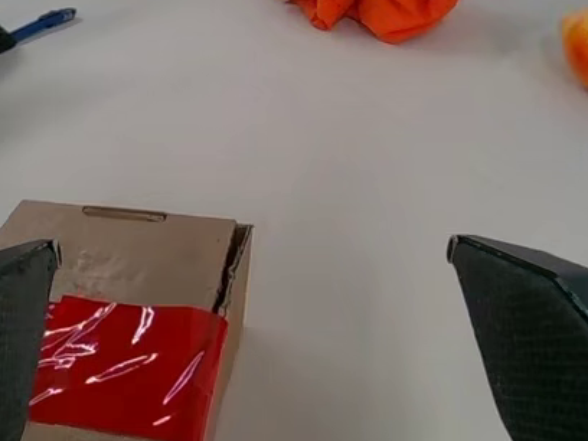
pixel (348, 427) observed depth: 21.5 cm
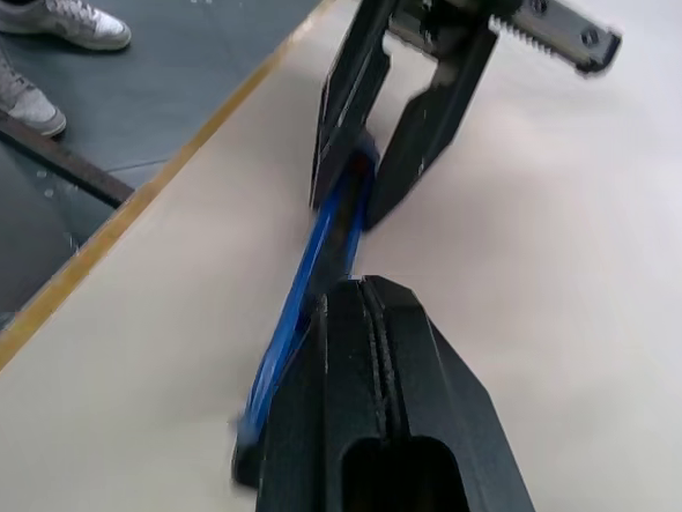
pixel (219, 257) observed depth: 12.7 cm
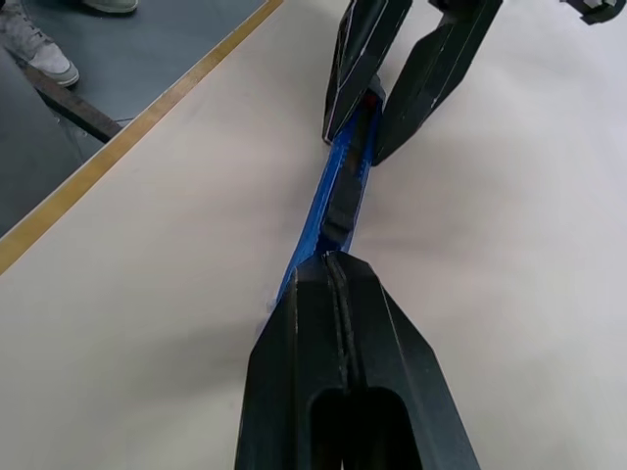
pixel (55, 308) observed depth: 8.7 cm
